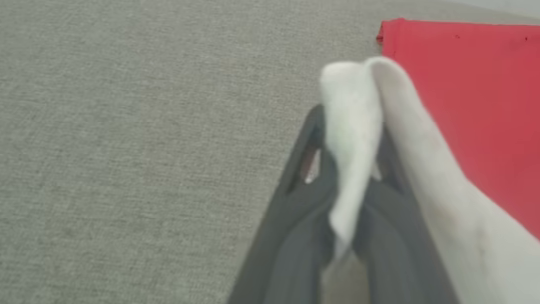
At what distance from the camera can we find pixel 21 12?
0.332 meters

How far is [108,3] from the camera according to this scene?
352mm

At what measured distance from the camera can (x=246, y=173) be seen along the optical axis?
0.244 metres

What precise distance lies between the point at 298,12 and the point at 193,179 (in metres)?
0.189

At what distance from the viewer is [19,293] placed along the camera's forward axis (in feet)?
0.659

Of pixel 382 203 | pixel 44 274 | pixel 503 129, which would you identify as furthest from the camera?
pixel 503 129

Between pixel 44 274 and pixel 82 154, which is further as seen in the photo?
pixel 82 154

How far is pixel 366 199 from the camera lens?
0.075m

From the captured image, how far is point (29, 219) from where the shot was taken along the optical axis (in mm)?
221

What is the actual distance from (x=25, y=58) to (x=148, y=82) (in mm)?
70

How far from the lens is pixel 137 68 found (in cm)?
29.7

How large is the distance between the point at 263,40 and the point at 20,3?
0.159m

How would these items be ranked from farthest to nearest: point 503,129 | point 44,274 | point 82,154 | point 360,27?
1. point 360,27
2. point 503,129
3. point 82,154
4. point 44,274

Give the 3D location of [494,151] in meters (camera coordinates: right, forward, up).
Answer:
(0.128, 0.268, -0.001)

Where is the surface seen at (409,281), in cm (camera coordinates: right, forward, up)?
(1.8, 6.5, -1.7)

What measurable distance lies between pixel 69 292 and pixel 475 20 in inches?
14.63

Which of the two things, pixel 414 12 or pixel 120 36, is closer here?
pixel 120 36

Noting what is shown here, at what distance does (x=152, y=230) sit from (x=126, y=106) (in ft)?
0.262

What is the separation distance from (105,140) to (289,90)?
0.102 m

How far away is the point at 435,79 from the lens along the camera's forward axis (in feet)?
0.995

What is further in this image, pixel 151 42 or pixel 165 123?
pixel 151 42

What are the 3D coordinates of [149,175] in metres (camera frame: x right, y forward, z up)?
(-0.054, 0.240, -0.010)

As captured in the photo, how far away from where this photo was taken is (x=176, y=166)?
245 millimetres
